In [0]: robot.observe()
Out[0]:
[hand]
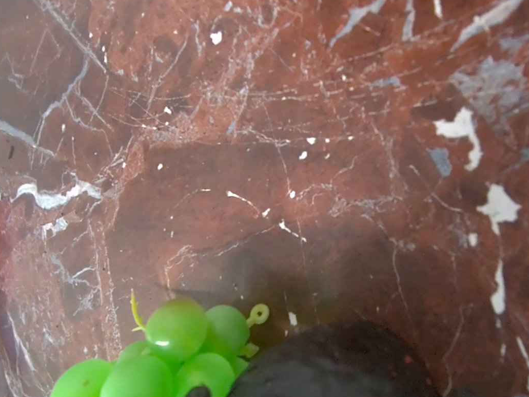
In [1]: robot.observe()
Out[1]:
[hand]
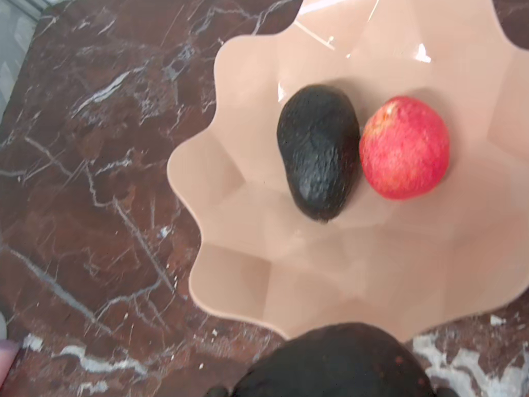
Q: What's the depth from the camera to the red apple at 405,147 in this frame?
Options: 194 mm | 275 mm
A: 194 mm
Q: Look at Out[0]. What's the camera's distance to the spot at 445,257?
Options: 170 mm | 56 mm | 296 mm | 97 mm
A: 97 mm
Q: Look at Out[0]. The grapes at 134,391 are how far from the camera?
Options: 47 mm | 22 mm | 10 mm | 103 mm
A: 103 mm
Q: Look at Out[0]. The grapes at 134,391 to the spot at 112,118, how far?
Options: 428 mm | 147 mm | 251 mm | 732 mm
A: 147 mm
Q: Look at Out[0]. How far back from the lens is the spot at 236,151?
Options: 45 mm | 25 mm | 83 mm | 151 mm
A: 151 mm
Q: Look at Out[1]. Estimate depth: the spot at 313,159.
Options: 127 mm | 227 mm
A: 227 mm
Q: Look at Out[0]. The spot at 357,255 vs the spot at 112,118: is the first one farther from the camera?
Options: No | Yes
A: No
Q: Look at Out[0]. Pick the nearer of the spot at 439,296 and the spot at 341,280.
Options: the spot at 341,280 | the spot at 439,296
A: the spot at 439,296
